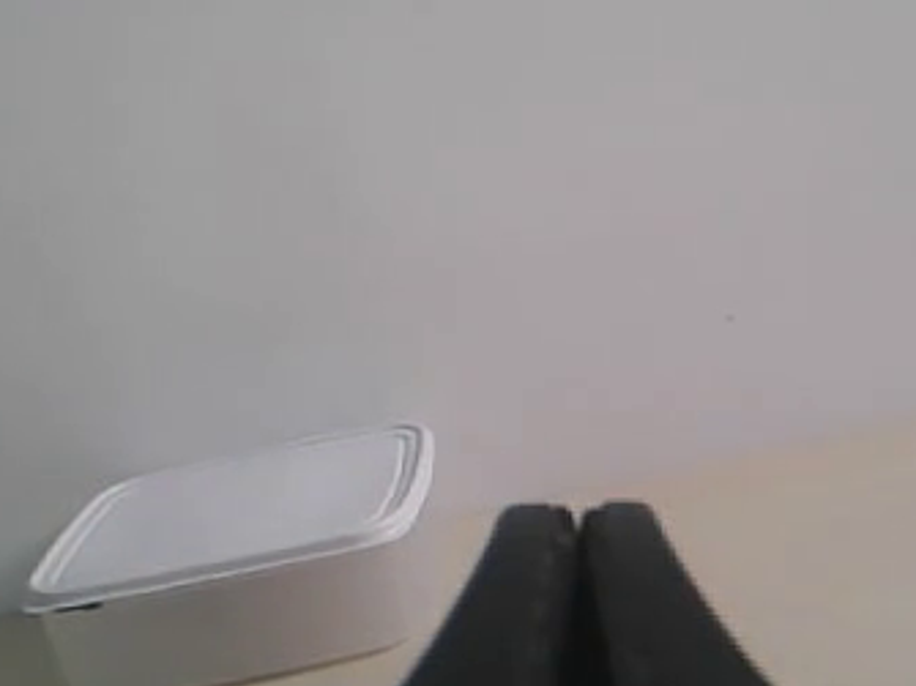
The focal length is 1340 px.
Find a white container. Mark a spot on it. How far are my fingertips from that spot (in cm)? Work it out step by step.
Where the fingertips would meet: pixel (579, 604), depth ≈ 12.0 cm
White container: pixel (239, 597), depth ≈ 62.5 cm
Forward = object depth − fingertip depth = 62.5 − 12.0 = 50.5 cm
Right of the fingertips ≈ -15.1 cm
Down from the fingertips ≈ 13.8 cm
Distance = √(forward² + right² + down²) = √(50.5² + (-15.1)² + 13.8²) = 54.5 cm
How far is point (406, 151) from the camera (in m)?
0.69
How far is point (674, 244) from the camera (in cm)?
71.4
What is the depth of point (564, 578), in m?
0.10
